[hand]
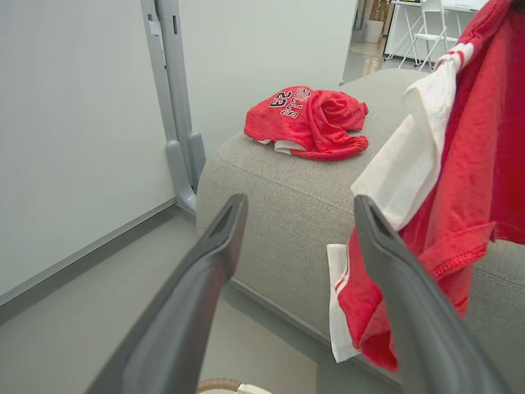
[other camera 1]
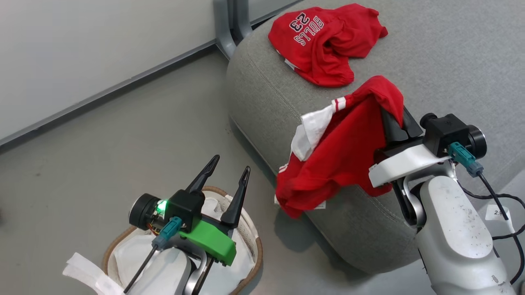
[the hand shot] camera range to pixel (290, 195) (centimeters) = 38.1
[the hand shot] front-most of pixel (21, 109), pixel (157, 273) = pixel (21, 109)
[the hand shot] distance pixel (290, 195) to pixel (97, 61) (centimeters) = 45.1
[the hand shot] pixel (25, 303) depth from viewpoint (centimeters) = 59.7
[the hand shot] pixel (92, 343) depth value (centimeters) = 53.4
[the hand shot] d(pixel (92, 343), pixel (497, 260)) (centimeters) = 68.9
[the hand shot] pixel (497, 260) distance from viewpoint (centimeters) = 26.0
